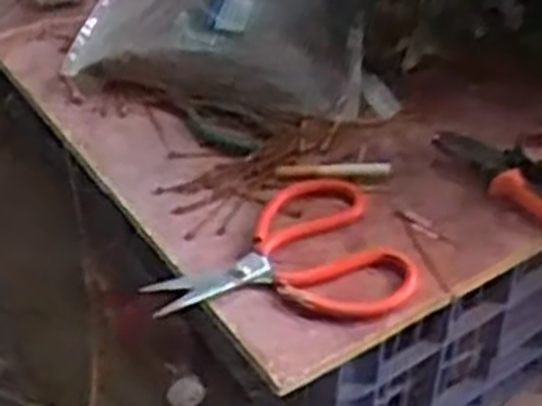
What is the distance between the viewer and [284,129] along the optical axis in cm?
84.8

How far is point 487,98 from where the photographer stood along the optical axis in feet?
2.980

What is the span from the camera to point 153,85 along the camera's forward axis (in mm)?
878

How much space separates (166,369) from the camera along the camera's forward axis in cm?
116.3

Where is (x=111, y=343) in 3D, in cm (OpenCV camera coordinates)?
(-18.2, 16.1, 116.2)

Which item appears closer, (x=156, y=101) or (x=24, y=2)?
(x=156, y=101)

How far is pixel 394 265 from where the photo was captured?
730 mm

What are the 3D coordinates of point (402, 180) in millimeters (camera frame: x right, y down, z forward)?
(102, -18, 813)

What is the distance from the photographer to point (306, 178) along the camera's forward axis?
0.802m

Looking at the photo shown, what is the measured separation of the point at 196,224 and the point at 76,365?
0.617 meters

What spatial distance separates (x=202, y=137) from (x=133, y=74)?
0.103 metres

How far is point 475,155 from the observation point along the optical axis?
0.826 metres

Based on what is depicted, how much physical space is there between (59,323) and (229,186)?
61.7cm

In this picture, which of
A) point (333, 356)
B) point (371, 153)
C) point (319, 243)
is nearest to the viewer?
point (333, 356)

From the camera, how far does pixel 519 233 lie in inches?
30.25

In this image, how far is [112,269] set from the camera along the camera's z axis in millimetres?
1161

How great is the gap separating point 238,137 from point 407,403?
1.398ft

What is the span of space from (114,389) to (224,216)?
47.4 cm

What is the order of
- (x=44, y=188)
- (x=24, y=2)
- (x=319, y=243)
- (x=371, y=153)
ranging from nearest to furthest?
1. (x=319, y=243)
2. (x=371, y=153)
3. (x=24, y=2)
4. (x=44, y=188)

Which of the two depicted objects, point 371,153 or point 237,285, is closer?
point 237,285

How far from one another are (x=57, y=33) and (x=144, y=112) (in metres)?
0.141

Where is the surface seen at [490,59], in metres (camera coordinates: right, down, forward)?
(0.198, -0.131, 0.951)

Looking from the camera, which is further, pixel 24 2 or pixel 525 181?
pixel 24 2
